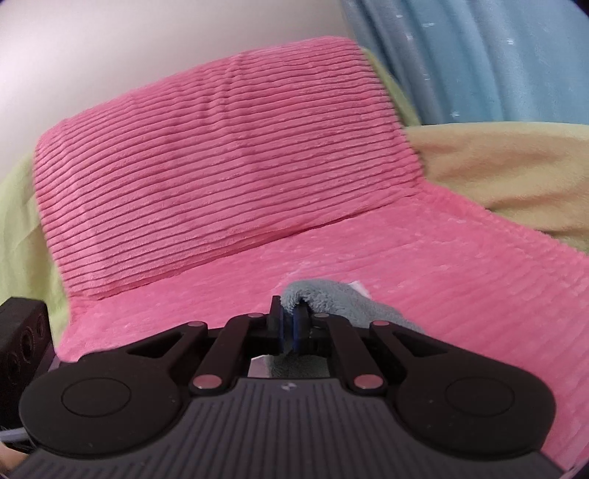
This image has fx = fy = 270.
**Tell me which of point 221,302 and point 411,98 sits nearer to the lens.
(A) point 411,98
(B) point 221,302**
B

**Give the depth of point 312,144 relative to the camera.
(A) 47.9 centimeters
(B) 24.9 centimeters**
A

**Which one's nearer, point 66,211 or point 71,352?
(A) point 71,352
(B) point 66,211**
A

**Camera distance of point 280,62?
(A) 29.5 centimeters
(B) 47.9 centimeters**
B

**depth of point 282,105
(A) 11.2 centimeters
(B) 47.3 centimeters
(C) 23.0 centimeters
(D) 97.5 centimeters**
B

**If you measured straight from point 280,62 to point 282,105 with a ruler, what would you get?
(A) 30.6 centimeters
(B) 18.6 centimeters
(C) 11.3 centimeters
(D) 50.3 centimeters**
C

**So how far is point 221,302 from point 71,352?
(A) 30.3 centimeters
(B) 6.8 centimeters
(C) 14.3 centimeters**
A

